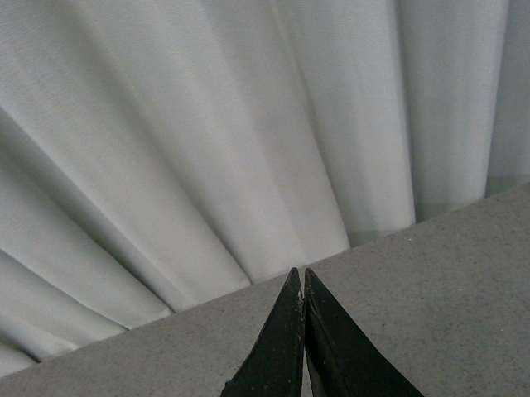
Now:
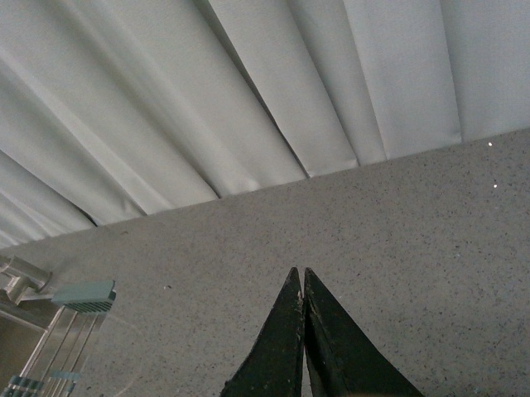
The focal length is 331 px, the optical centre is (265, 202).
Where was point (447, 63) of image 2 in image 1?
[213, 239]
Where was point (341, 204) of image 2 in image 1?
[153, 361]
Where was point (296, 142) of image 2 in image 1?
[101, 309]
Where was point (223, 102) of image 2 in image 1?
[11, 289]
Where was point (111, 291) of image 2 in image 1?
out of view
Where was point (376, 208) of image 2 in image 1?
[182, 362]
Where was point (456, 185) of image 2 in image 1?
[243, 332]
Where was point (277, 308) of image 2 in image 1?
on the gripper
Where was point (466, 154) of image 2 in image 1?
[251, 299]
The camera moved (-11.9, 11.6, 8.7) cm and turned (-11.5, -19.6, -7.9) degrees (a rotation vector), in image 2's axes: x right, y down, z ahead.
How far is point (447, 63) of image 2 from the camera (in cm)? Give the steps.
In image 1: (213, 239)
Lens distortion: small
With the camera's turn undone = (213, 239) rotated by (11.5, 19.6, 7.9) degrees = (327, 172)
Disparity in x = 327 − 447 = -120 px
Pixels from centre = 327 − 265 = 62 px
Depth = (focal length × move right − pixels from centre × move ahead) / disparity = (331 × (-11.9) − 62 × 8.7) / (-120) = (-3938.9 − 539.4) / (-120) = -4478.3 / (-120) = 37.3 cm
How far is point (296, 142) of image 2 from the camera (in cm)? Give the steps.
In image 1: (101, 309)
Lens distortion: small
With the camera's turn undone = (101, 309) rotated by (11.5, 19.6, 7.9) degrees = (222, 219)
Disparity in y = 219 − 142 = 77 px
Pixels from centre = 219 − 202 = 17 px
Depth = (focal length × move down − pixels from centre × move ahead) / disparity = (331 × 11.6 − 17 × 8.7) / 77 = (3839.6 − 147.9) / 77 = 3691.7 / 77 = 47.9 cm
